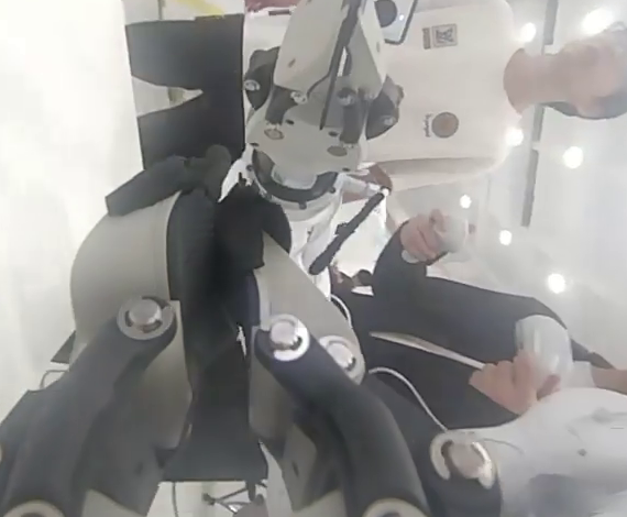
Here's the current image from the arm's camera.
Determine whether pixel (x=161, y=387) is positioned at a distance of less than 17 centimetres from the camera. yes
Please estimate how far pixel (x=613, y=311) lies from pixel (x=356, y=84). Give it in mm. 6277
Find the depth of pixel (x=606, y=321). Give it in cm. 575.2
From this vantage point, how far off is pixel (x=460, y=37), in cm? 107.9
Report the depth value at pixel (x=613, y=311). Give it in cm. 575.2
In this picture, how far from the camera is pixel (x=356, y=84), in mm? 232
